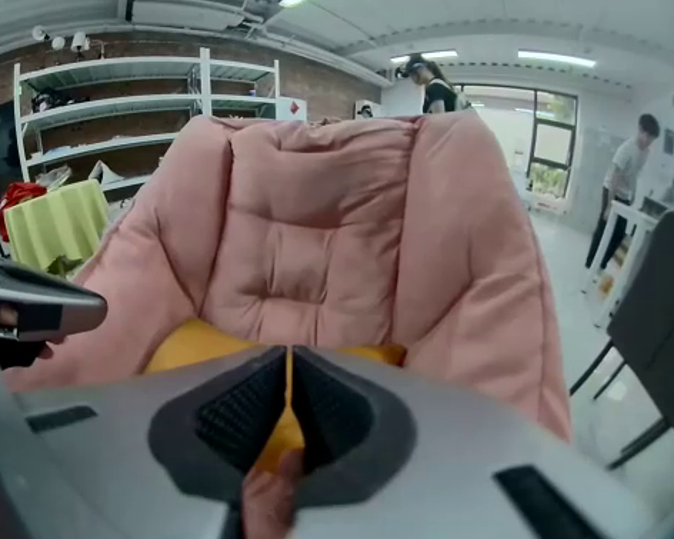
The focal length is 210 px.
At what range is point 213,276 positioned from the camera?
1.201 ft

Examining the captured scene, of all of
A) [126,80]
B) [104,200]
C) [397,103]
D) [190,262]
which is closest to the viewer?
[190,262]

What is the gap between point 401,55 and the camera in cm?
290.1

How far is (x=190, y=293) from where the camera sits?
343mm

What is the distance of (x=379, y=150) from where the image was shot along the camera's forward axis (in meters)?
0.335

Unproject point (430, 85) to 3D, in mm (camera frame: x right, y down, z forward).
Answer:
(716, -1227, 1156)

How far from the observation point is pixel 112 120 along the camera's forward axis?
1250 millimetres

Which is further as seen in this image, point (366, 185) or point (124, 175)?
point (124, 175)

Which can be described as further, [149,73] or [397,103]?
[397,103]

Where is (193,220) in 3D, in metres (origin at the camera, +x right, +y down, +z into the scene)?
(-0.258, -0.083, 0.327)

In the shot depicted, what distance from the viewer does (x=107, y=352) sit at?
18.8 centimetres

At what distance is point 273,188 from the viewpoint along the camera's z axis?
0.357m

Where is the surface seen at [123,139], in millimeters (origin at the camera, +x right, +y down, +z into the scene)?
(-2010, -1203, 1193)

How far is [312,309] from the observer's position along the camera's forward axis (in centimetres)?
38.0

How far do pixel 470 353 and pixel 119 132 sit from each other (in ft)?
10.786

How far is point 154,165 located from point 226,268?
2.776 meters

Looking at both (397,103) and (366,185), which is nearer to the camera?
(366,185)

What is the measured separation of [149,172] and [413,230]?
9.869ft

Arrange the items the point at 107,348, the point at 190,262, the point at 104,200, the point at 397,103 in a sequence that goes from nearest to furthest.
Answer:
the point at 107,348 → the point at 190,262 → the point at 104,200 → the point at 397,103

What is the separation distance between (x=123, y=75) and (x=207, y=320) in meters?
3.049

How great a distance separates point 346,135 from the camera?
1.100 feet

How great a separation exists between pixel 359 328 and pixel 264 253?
0.205 m

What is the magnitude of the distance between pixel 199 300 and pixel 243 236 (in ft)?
0.498
